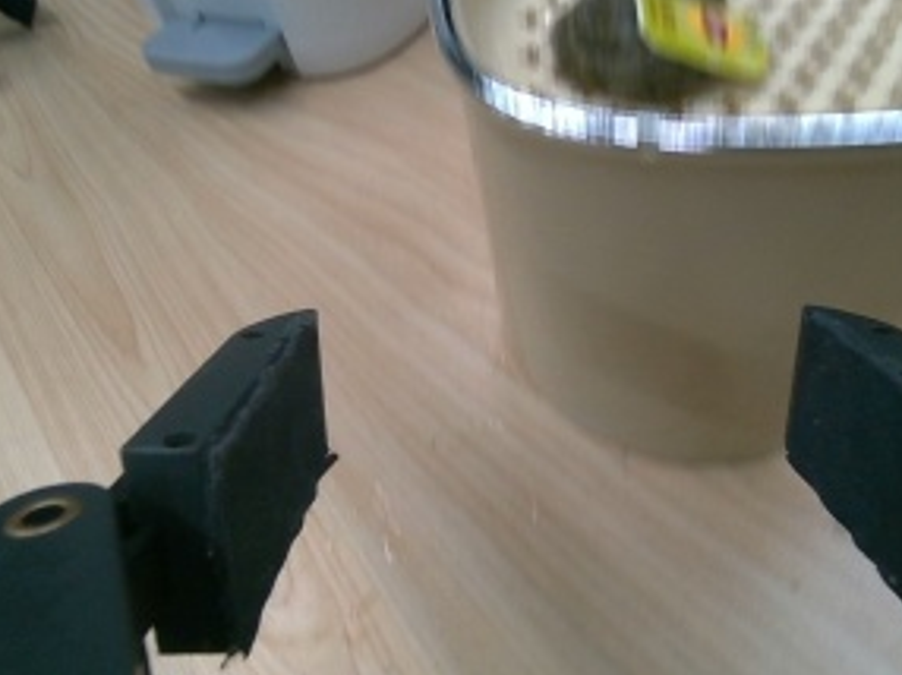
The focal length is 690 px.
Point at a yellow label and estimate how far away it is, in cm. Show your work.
Location: (667, 26)
Edges: (634, 5), (768, 59)
Span in the image = sqrt((768 - 634)^2 + (59 - 5)^2) = 144 px
True span ≈ 3.5 cm
Depth = focal length * true span / span in the image = 690 * 3.5 / 144 = 16.8 cm
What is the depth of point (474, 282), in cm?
26.6
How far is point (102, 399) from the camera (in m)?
0.248
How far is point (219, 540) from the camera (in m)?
0.065
